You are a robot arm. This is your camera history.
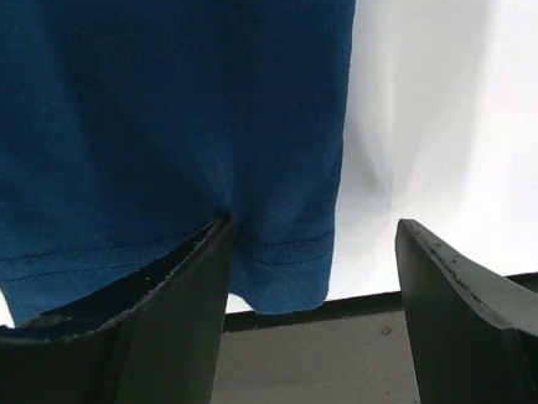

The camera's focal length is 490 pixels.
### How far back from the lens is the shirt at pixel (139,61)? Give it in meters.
Around 0.125 m.

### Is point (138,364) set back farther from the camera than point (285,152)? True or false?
false

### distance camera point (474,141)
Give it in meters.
0.147 m or so.

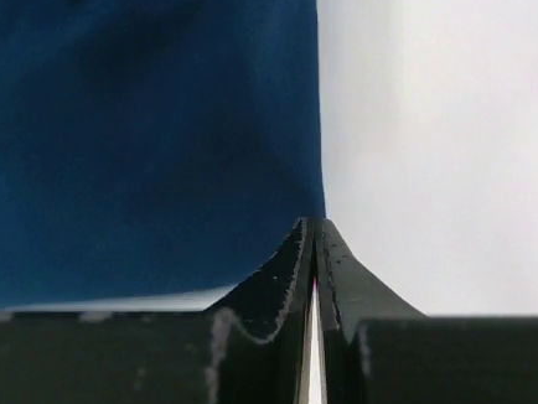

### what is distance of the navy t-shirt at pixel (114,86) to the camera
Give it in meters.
About 0.129 m.

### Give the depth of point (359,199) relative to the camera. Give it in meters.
Somewhere near 0.171 m.

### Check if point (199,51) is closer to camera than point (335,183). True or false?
true

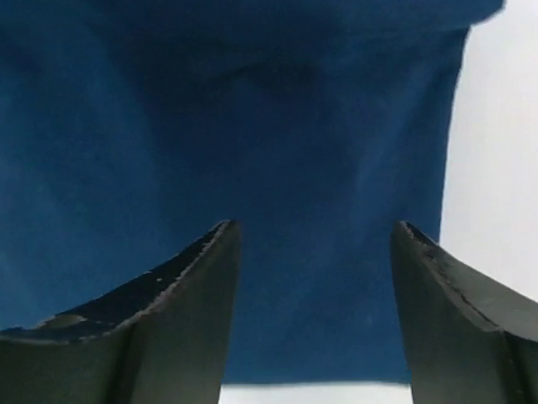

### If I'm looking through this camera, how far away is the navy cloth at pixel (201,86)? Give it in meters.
I'd estimate 0.186 m.

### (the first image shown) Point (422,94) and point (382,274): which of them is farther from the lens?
Point (382,274) is further.

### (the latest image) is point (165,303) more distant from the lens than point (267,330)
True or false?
false

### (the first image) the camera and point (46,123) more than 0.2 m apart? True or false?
false

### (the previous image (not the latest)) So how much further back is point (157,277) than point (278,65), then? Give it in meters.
Just about 0.025 m.

